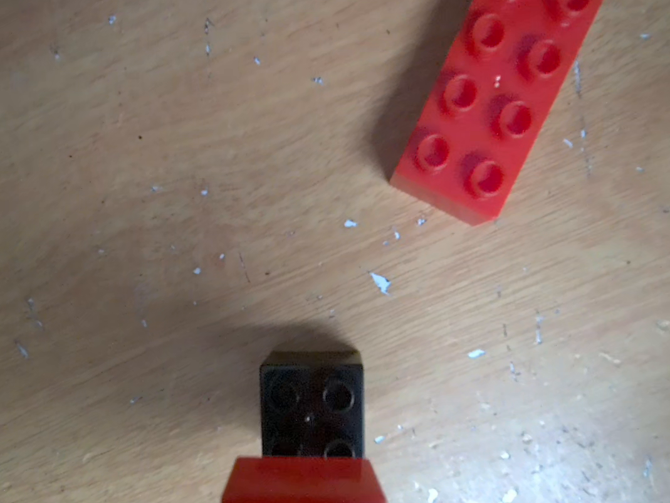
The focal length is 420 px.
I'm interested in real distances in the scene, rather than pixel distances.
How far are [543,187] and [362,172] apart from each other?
58 millimetres

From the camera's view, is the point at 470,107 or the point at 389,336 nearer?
the point at 470,107

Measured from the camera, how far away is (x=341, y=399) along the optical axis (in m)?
0.120

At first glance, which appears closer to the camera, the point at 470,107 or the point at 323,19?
the point at 470,107

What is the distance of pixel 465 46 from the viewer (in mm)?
129

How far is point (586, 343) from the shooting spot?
145 mm

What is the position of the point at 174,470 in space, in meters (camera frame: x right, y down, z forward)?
(-0.058, 0.075, 0.142)

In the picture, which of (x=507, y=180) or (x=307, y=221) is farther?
(x=307, y=221)

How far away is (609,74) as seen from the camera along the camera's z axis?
14.7 cm

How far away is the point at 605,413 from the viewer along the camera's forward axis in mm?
144

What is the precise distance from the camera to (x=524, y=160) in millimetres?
127

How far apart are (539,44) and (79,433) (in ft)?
0.615

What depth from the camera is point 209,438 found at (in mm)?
143

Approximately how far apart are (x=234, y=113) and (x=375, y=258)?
6.6cm

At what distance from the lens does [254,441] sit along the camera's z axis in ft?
0.468

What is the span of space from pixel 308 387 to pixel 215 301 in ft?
0.152

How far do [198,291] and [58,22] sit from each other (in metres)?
0.101

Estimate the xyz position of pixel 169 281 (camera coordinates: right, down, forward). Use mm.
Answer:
(-59, 10, 144)

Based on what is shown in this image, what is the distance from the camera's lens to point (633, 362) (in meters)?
0.145

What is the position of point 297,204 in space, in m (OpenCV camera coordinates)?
(-0.013, -0.014, 0.145)

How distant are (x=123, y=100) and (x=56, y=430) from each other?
4.53 inches
